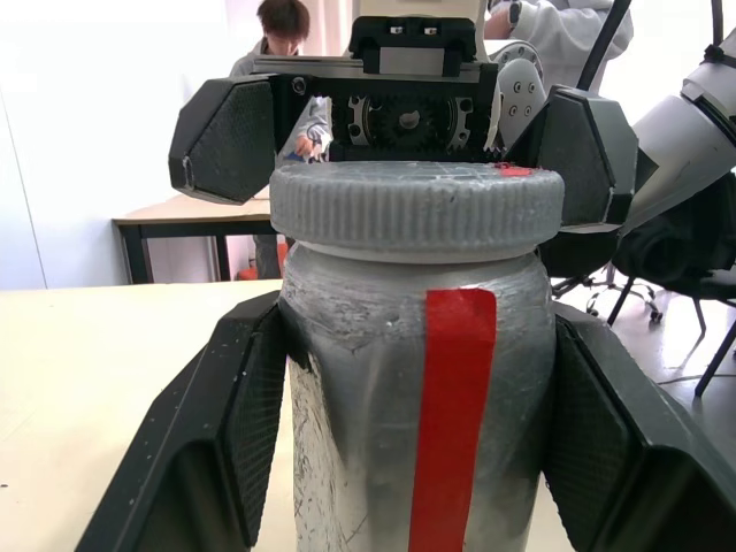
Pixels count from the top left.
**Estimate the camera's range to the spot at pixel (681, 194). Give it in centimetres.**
26.9 cm

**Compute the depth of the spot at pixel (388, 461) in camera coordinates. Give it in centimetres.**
7.4 cm

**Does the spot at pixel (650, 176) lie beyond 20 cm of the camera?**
Yep

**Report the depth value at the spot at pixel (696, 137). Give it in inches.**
9.9 in

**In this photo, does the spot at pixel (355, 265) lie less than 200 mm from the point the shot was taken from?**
Yep

